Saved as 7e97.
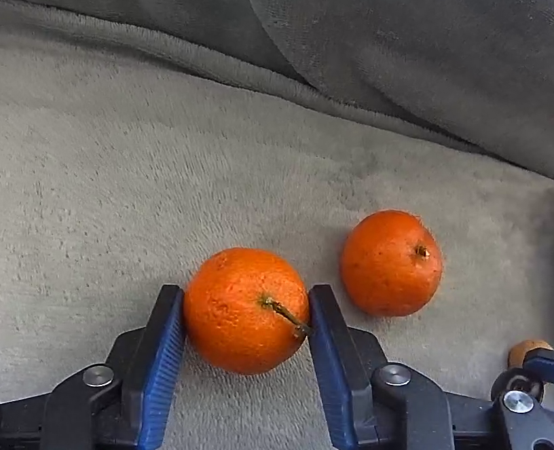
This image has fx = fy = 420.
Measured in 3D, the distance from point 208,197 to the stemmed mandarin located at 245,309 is 0.064m.
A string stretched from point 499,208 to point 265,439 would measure 0.189m.
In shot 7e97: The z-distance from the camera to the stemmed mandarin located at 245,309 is 0.104m.
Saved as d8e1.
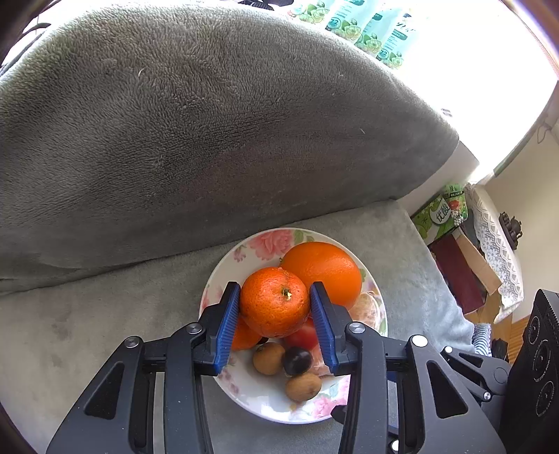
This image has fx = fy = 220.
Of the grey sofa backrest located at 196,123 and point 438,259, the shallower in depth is the grey sofa backrest located at 196,123.
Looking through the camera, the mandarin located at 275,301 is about 0.100m away.
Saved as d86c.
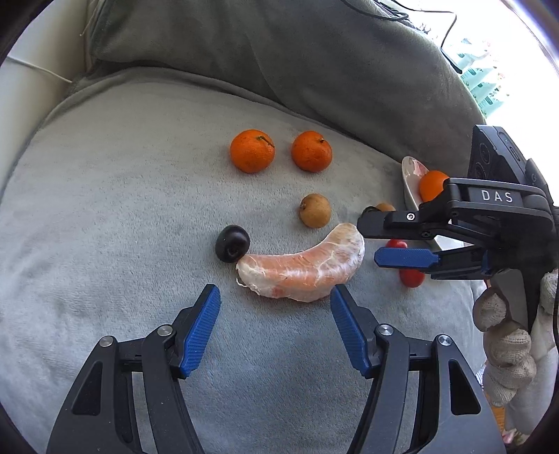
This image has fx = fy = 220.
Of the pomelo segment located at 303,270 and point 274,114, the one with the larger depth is point 274,114.
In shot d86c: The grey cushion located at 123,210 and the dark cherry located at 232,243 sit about 0.083m from each other.
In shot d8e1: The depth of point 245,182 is 0.151m.
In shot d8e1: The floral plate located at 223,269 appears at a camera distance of 0.169m.
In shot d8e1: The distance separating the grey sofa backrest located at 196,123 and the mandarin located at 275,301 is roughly 0.091m.
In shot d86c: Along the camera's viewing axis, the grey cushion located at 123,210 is 0.121m out.
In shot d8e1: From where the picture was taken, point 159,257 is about 0.181m away.
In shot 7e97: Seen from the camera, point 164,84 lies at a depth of 0.170m.
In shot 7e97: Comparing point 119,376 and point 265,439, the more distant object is point 265,439.
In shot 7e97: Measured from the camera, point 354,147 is 0.199m away.
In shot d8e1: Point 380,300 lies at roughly 0.199m from the camera.
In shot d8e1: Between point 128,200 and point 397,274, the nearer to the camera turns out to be point 128,200.
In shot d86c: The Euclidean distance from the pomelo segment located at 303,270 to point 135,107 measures 0.220m.
